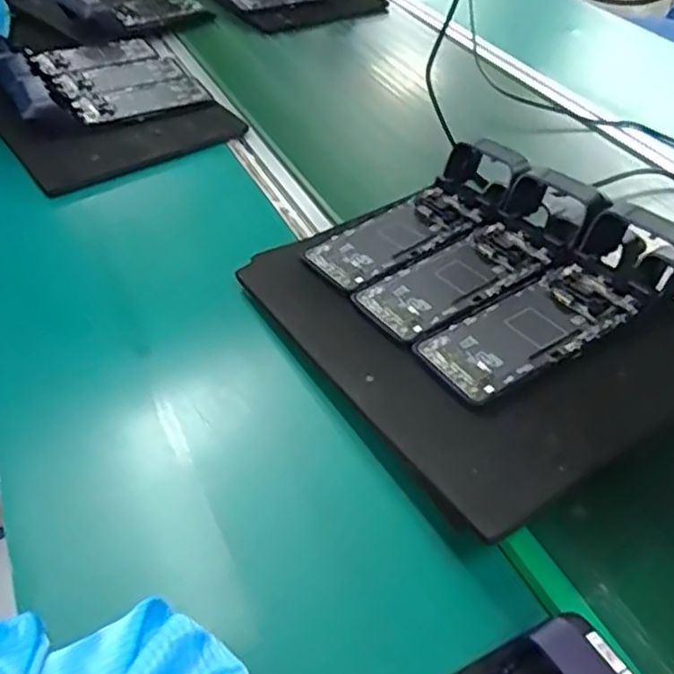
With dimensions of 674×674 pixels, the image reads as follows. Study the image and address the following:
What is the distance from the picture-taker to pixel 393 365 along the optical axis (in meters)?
0.496

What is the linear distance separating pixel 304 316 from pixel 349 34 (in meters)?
0.795

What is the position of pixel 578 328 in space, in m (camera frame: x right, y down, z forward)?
(0.173, -0.006, 0.480)

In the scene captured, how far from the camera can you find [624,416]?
1.395 ft

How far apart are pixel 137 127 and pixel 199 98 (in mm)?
88

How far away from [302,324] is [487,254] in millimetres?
164

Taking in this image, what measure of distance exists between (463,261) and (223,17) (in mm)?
755

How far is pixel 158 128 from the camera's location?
0.825 m

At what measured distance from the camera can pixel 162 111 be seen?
2.752 feet

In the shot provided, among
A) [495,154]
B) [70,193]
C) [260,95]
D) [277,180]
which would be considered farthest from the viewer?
[260,95]

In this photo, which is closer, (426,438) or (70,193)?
(426,438)

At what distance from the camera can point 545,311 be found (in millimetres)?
503

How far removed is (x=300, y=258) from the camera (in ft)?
1.998

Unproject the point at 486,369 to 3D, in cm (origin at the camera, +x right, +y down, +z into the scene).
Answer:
(10.3, 2.2, 46.5)

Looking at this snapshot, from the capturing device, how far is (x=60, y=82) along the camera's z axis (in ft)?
2.919

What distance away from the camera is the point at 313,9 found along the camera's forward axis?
1.146 metres

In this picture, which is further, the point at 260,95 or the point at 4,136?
the point at 260,95

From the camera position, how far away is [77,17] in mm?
925

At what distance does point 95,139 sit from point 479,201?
453mm

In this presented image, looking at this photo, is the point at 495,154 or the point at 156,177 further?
the point at 156,177

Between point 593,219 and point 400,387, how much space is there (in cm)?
21.2

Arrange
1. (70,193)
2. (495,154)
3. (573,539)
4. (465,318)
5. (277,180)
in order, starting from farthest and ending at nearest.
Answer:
(277,180), (70,193), (495,154), (465,318), (573,539)

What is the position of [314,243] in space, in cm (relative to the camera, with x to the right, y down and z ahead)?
(-2.0, -8.5, 62.1)
